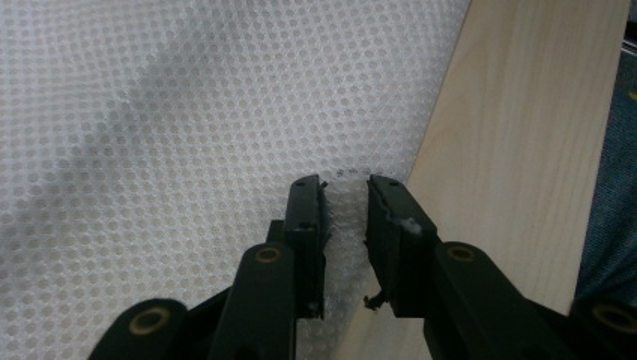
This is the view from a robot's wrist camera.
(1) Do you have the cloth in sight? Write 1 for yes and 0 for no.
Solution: 1
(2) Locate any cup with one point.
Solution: not in view
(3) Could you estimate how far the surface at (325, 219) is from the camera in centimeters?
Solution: 9.4
